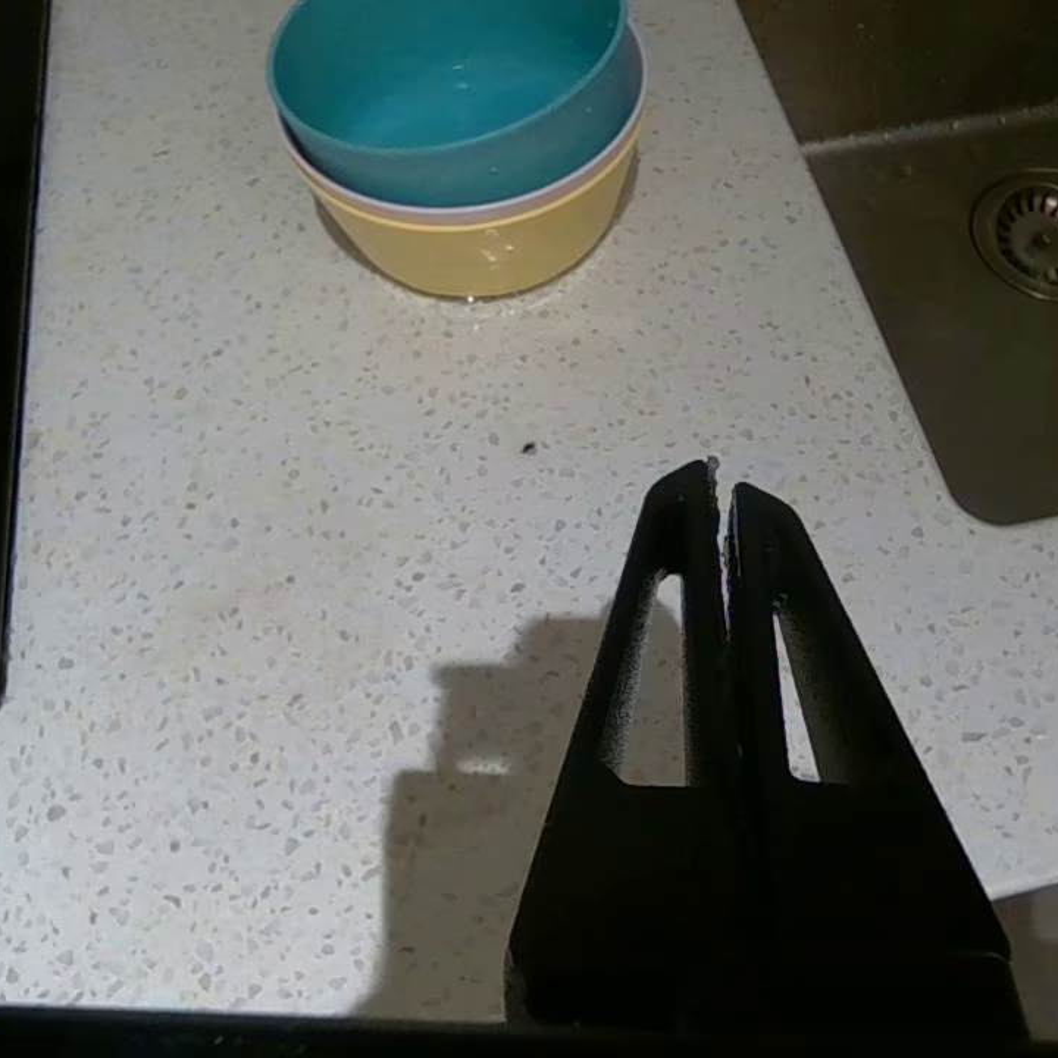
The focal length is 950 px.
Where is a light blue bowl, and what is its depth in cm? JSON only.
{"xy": [450, 100], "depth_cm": 34.1}
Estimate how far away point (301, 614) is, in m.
0.282
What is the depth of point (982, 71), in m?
0.641
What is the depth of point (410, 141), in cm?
34.0
